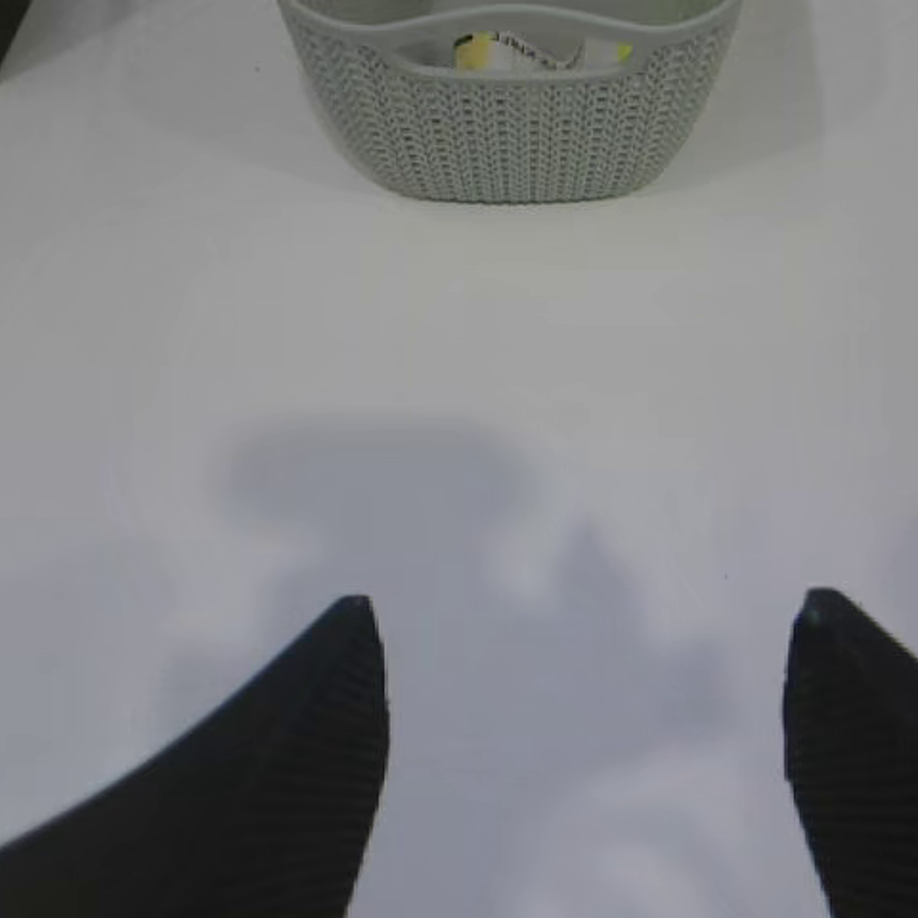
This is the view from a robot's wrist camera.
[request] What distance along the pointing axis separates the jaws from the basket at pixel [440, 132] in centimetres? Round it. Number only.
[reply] 22
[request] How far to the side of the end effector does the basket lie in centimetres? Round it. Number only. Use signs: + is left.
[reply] +4
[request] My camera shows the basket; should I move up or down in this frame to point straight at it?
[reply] up
